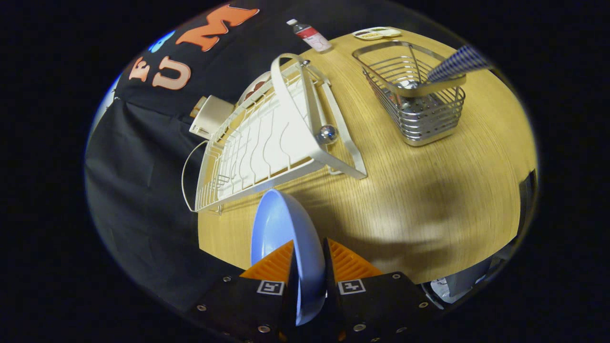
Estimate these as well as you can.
Need depth of point (279, 117) from the camera.
[A] 31.5 in [B] 12.2 in [C] 19.6 in
-> B
So how far away from us is point (356, 87) in this picture?
[A] 5.3 in [B] 8.7 in
-> B
point (377, 105) or point (365, 272) nearer to camera
[A] point (377, 105) [B] point (365, 272)
-> B
How far apart are point (356, 87) and point (321, 106) in real space, point to point?
[A] 3.0 in [B] 1.4 in [C] 0.6 in
-> A
Does point (348, 271) lie beyond 2 in of the camera?
[A] Yes [B] No
-> A
Which object has the greater depth, point (364, 281) or point (321, 106)?
[A] point (321, 106) [B] point (364, 281)
-> A
